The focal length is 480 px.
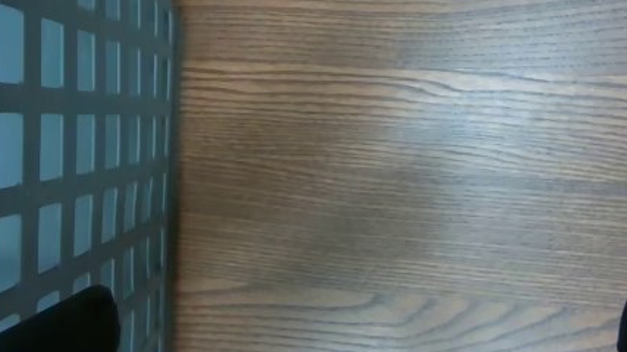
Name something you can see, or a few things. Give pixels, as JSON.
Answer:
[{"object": "grey mesh basket", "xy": [22, 100]}]

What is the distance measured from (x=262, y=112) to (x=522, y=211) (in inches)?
7.93

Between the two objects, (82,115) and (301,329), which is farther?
(301,329)

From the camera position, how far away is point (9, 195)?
0.635 ft

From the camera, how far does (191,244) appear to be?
1.242ft

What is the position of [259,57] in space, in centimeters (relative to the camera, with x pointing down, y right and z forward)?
(-8.7, -3.9, 35.2)

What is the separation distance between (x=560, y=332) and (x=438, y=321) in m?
0.087

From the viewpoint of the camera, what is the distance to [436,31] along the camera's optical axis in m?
0.325

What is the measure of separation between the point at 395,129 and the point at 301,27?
10.1cm

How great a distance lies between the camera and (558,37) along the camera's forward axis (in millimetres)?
310

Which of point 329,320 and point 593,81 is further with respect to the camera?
point 329,320

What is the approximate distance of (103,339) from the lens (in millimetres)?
98

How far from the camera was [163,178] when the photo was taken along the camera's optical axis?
0.346 meters

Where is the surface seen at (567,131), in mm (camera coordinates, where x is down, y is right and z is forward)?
(-31, 178, 316)

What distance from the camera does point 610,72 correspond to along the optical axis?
306 millimetres

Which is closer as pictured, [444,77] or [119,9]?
[119,9]

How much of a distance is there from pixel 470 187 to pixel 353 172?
0.085 m

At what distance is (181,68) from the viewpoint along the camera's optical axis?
0.364 m
